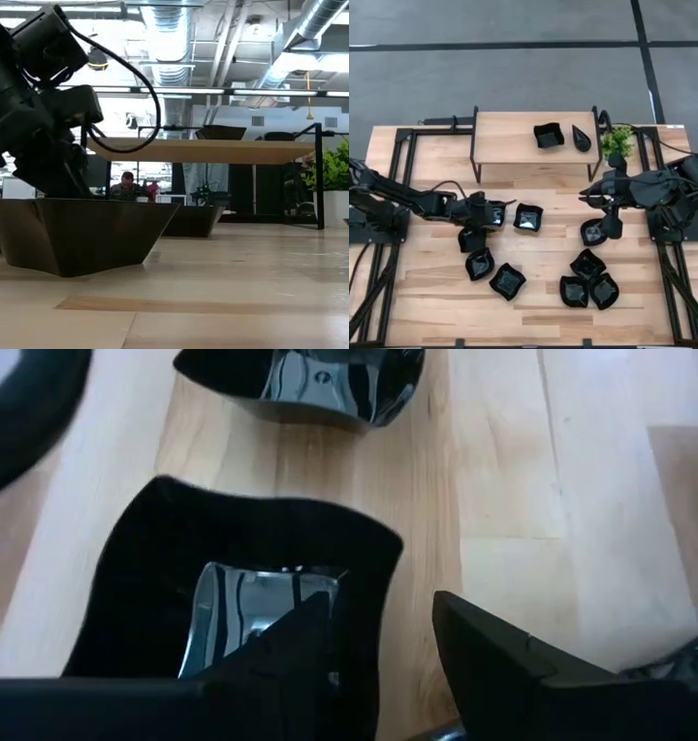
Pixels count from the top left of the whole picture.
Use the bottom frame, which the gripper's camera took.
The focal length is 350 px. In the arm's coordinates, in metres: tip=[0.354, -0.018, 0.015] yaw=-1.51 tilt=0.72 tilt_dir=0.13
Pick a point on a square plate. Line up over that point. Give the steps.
Square plate: at (218, 576)
Spot straight below the gripper: (382, 622)
Gap right in the picture ≈ -0.062 m
Gap up in the picture ≈ 0.017 m
Picture right, in the arm's axes = (cos(yaw), sin(yaw)) = (cos(-1.51), sin(-1.51)) = (0.061, -0.998)
Picture up, in the arm's axes = (-sin(yaw), cos(yaw)) = (0.998, 0.061)
Move = gap right * picture right + gap up * picture up = -0.062 * (0.061, -0.998) + 0.017 * (0.998, 0.061) = (0.013, 0.063) m
Goal = tip + move = (0.354, -0.018) + (0.013, 0.063) = (0.367, 0.045) m
Distance to move = sqrt(0.013^2 + 0.063^2) = 0.064 m
Lined up before the move (within 0.02 m)? 0.064 >= 0.02, so no
